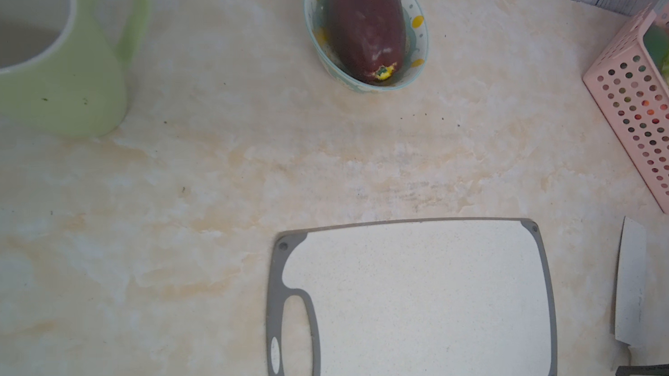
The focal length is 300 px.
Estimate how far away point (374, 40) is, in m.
0.262
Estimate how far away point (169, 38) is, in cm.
26.4
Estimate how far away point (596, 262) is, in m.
0.433
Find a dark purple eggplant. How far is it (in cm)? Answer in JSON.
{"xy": [363, 3], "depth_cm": 25.4}
